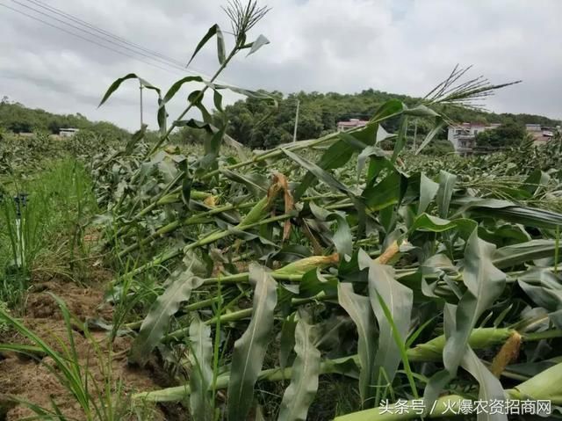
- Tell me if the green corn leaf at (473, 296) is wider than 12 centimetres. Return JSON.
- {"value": false}
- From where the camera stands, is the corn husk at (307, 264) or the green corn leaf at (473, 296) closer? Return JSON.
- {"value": "green corn leaf"}
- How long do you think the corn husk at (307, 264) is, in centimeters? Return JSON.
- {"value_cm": 22}
